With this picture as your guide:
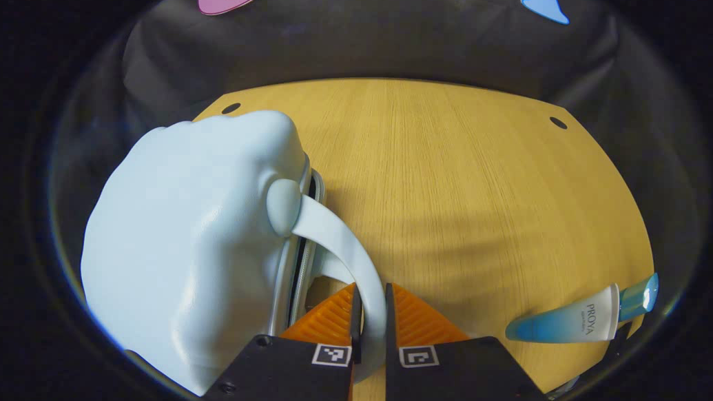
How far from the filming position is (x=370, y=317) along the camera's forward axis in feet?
0.35

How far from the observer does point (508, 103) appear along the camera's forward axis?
40.4cm

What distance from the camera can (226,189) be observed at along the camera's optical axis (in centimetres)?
10.1

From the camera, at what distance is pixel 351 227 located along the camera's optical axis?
0.22m

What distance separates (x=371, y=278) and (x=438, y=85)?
54.4 cm

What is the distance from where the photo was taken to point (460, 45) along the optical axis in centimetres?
35.8

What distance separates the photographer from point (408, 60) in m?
0.43

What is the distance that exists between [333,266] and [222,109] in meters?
0.57

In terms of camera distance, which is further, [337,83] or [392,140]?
[337,83]

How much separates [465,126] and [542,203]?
0.20 m

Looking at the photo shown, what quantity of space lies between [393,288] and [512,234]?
0.17 meters

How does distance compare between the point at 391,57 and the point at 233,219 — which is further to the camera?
the point at 391,57

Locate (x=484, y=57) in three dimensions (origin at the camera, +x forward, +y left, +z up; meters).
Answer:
(0.373, -0.313, 0.414)

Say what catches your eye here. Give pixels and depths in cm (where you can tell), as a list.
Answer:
- skin care tube (577, 322)
- wooden table (460, 180): 25.8 cm

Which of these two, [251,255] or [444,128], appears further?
[444,128]

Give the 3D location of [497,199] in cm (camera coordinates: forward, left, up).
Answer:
(23.5, -17.4, 0.1)

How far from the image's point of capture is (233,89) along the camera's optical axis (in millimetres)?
530

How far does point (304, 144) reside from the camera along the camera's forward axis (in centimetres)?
32.3
